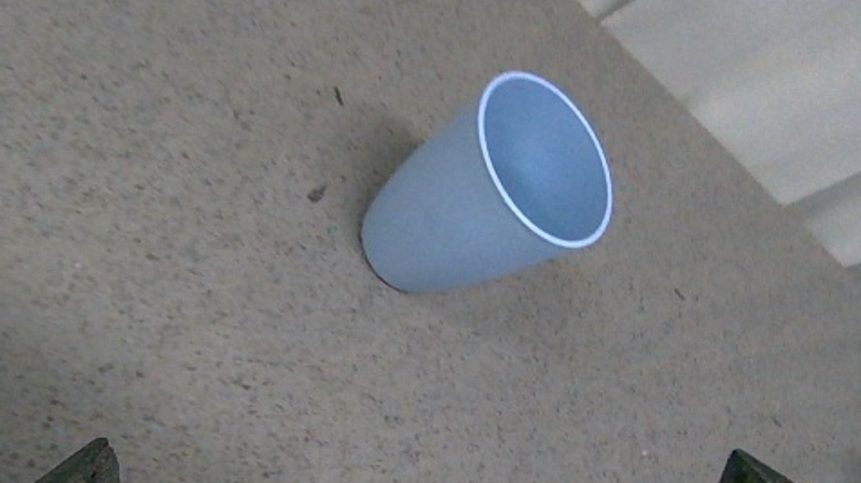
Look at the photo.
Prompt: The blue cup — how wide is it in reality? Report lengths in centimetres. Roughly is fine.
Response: 7 centimetres

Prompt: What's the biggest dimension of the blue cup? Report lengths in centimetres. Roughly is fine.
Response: 11 centimetres

